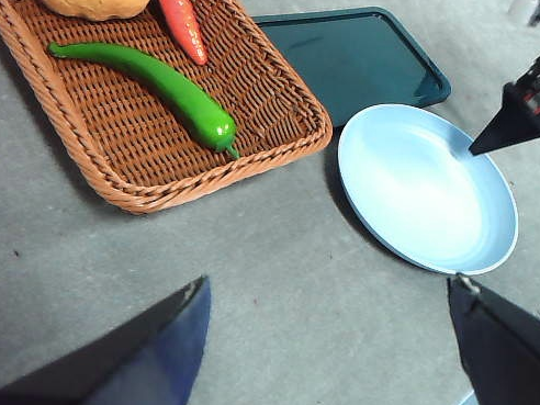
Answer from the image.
<question>How far must the end effector travel sideways and vertically to aim directly at the pepper? (in mm) No need to be exact. Reply in plain English.</question>
<answer>Approximately 142 mm left and 12 mm up.</answer>
<question>quick check: the woven basket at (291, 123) left or right of the tool tip
Reply in plain English.</question>
<answer>The woven basket? left.</answer>
<question>How much lateral travel brings the tool tip in line with the blue plate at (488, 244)? (in mm) No need to be exact. Reply in plain English.</question>
<answer>From here, 154 mm right.</answer>
